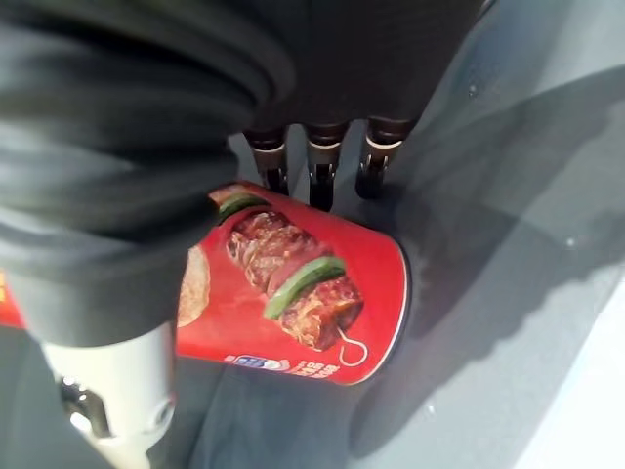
| 3D dist the spot at (332, 406) to the spot at (466, 340) | 3.1 inches. |
| farther from viewpoint the spot at (466, 340) vs the spot at (575, 264) | The spot at (466, 340). |
| the spot at (62, 100) camera depth | 1.4 inches. |
| 3D dist the spot at (62, 100) to the spot at (270, 235) | 2.8 inches. |
| nearest to cam (the spot at (270, 235)|the spot at (332, 406)) | The spot at (270, 235). |
